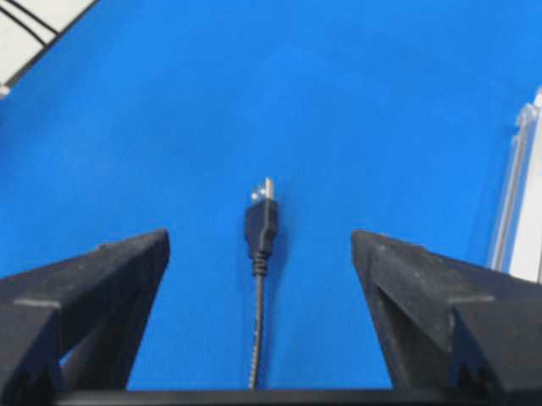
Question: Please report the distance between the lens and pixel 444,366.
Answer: around 12 cm

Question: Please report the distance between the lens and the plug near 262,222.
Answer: around 24 cm

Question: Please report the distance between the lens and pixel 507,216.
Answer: around 27 cm

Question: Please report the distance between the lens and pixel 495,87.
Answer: around 33 cm

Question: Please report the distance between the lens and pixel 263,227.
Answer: around 24 cm

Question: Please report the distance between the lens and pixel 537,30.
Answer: around 37 cm

